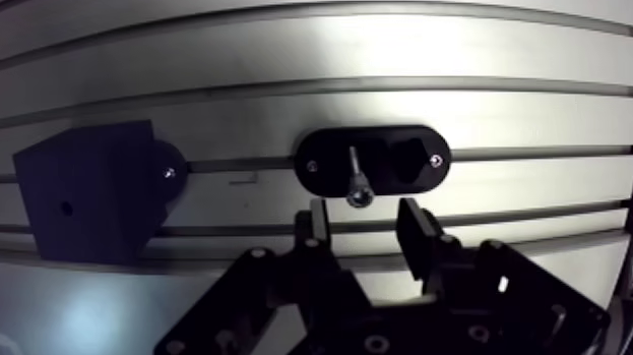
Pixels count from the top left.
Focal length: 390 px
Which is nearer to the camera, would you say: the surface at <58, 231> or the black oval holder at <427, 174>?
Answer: The surface at <58, 231>.
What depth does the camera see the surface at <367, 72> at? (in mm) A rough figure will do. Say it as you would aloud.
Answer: Two hundred forty-one millimetres.
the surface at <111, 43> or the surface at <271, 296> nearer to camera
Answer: The surface at <271, 296>.
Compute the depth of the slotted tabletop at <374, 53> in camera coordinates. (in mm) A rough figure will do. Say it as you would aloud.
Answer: Two hundred thirty-seven millimetres.
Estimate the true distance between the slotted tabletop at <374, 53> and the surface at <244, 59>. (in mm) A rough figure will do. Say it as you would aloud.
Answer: Eighty-three millimetres.
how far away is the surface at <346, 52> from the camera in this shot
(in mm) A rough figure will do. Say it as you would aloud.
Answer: Two hundred thirty-seven millimetres.
